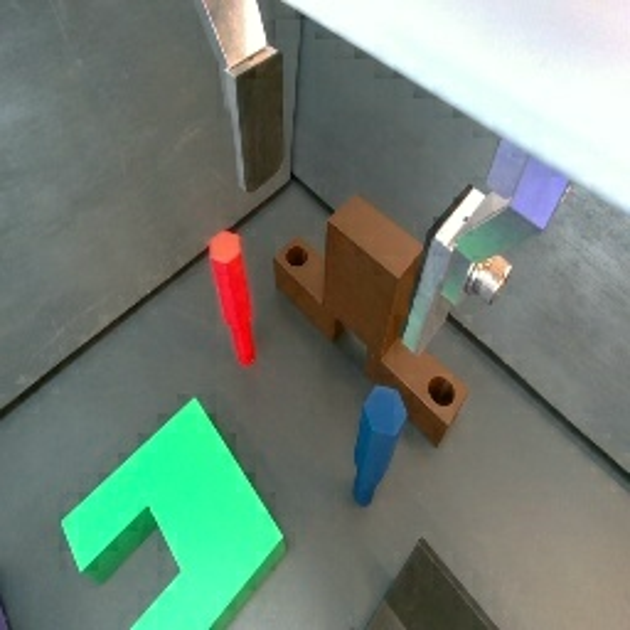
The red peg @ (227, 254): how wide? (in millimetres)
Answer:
20 millimetres
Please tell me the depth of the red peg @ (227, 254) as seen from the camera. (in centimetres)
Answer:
25 centimetres
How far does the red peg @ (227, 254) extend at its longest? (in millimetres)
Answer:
95 millimetres
